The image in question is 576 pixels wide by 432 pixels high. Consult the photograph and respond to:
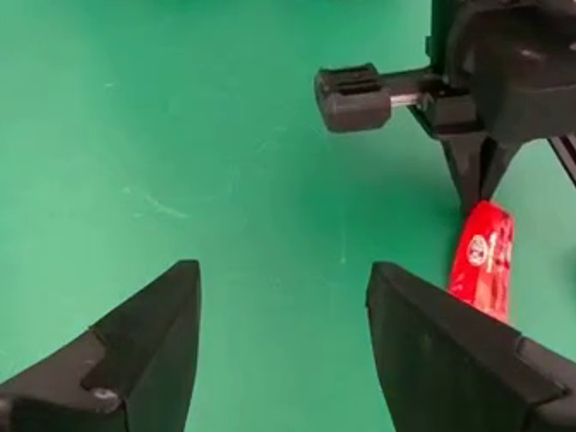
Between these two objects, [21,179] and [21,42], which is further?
[21,42]

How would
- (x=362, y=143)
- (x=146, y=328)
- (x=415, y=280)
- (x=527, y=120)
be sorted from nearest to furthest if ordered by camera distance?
(x=146, y=328), (x=415, y=280), (x=527, y=120), (x=362, y=143)

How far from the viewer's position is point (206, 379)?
0.298 m

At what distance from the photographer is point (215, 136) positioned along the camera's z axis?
37.3cm

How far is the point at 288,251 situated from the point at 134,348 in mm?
272

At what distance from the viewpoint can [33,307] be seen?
30.2 cm

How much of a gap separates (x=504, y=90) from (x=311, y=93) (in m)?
0.180

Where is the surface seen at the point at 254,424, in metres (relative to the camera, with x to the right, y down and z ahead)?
(-0.018, 0.108, 0.291)

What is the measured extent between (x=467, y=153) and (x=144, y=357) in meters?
0.286

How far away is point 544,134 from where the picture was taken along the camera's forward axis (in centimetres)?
25.2

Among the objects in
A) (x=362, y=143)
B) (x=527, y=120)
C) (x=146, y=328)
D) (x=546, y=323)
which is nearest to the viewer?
(x=146, y=328)

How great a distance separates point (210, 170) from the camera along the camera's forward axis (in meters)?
0.360

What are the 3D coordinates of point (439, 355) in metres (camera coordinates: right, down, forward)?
(0.020, 0.018, 0.077)

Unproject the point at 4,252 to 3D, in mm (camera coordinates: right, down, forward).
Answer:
(-170, 23, 315)

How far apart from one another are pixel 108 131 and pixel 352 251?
17.9 centimetres

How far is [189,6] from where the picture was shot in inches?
16.94

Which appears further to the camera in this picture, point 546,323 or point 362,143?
point 362,143

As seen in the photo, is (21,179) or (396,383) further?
(21,179)

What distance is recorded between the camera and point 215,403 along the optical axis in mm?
293

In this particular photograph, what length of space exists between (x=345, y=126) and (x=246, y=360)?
13.7 cm

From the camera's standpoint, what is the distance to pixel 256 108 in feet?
1.273

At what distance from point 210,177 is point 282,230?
5.9cm

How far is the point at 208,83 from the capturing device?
0.395 m
